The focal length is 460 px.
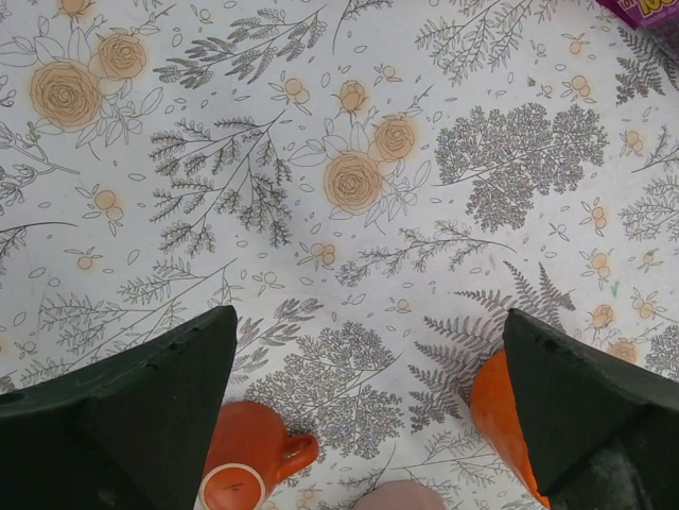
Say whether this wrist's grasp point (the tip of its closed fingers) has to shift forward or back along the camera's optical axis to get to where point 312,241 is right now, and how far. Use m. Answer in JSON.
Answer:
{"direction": "forward", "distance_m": 0.164}

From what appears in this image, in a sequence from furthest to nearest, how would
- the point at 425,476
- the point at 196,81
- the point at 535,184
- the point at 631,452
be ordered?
the point at 425,476 > the point at 535,184 > the point at 196,81 > the point at 631,452

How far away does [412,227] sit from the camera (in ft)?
1.04

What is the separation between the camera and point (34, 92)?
287mm

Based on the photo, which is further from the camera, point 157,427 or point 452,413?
point 452,413

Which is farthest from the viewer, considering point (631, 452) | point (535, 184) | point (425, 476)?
point (425, 476)

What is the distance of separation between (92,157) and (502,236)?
10.91 inches

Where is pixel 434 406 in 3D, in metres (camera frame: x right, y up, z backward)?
(0.072, -0.114, -0.337)

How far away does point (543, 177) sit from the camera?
1.055 ft

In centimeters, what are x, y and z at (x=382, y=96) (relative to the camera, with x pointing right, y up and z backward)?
(2.9, 10.6, -30.5)

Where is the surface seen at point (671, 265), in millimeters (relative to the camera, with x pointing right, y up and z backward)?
(263, -8, -340)

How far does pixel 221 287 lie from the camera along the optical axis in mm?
311

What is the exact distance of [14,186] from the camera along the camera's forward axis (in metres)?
0.29

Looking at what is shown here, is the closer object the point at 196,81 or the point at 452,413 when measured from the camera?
the point at 196,81

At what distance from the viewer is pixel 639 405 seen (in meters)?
0.07

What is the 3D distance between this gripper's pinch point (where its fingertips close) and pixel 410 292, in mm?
180

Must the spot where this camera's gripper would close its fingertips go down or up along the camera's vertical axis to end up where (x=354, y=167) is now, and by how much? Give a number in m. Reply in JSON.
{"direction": "up", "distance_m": 0.079}

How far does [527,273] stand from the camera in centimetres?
33.0

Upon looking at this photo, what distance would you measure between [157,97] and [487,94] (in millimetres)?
217

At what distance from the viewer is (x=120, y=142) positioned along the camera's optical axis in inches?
11.59

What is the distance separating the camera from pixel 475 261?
32.5 cm

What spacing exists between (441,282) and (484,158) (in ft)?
0.30

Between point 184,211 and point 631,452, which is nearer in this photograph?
point 631,452

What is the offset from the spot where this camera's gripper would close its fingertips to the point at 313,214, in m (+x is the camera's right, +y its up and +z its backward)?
(-0.026, 0.048, -0.162)

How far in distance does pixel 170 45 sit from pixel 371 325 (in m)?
0.22

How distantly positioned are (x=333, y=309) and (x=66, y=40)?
0.23 m

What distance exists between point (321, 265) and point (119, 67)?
0.17 metres
